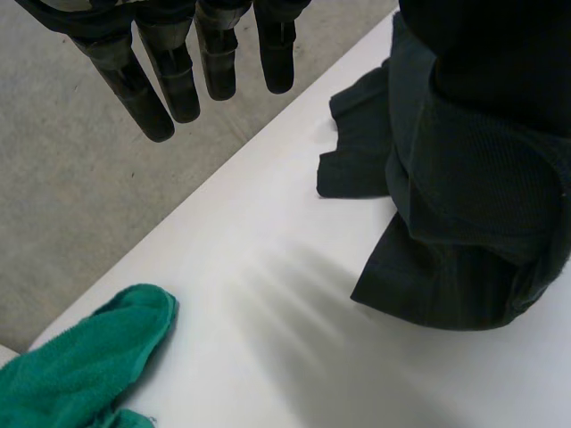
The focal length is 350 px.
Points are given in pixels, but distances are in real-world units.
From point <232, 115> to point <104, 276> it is 39.2 cm.
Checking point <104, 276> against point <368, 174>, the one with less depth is point <368, 174>.
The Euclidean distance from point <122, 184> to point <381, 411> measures 57.7 cm.
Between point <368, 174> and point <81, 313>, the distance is 51.8 cm.
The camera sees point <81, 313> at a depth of 57.9 cm.
